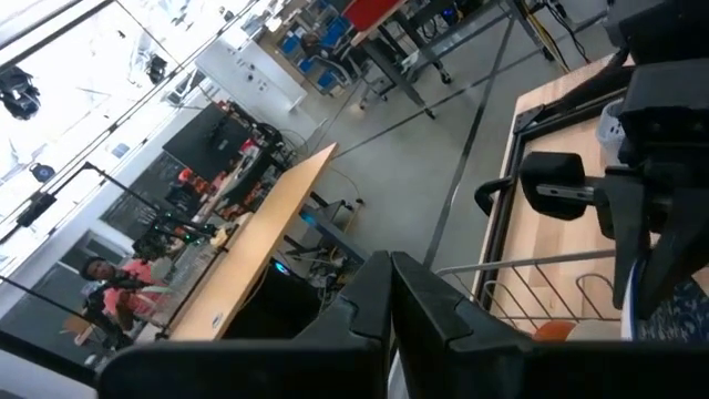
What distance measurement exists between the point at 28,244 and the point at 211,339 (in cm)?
270.4

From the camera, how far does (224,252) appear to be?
233.2 cm

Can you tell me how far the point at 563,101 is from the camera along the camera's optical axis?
69.3 centimetres

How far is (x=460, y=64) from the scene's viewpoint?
359.6 cm

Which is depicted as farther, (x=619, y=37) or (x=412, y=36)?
(x=412, y=36)

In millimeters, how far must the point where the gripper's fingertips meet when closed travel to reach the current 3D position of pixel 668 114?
213

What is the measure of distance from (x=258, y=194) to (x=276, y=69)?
9.741 ft

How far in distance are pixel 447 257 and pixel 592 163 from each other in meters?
1.488

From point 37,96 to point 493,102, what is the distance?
4.102 meters

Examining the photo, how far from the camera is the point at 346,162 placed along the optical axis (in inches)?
167.00

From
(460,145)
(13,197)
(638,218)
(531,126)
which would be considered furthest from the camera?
(13,197)

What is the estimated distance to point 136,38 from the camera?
4018mm

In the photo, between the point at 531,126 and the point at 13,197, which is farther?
the point at 13,197

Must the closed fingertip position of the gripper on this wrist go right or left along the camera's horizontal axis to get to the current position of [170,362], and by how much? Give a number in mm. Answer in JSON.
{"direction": "left", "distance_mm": 28}

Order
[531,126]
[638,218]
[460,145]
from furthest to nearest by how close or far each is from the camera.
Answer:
[460,145]
[531,126]
[638,218]

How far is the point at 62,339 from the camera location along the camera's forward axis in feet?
9.249

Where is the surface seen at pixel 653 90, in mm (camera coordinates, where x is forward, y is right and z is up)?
(216, 179, 68)

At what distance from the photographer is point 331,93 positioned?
5.397 meters

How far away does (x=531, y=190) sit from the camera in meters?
0.296

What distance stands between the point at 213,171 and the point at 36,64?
87.85 inches

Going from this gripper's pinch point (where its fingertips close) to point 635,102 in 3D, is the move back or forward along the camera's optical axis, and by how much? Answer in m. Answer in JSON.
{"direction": "forward", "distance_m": 0.109}

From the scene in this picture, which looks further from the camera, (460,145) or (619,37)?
(460,145)

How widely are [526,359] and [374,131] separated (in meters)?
4.279

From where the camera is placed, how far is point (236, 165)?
286.5cm

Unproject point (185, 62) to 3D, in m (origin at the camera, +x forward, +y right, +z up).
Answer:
(4.480, -2.164, 1.764)

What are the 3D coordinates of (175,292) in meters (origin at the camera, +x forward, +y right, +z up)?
(2.299, -1.173, -0.574)

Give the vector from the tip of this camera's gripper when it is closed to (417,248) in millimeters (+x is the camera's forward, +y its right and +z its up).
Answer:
(2140, 362, -268)
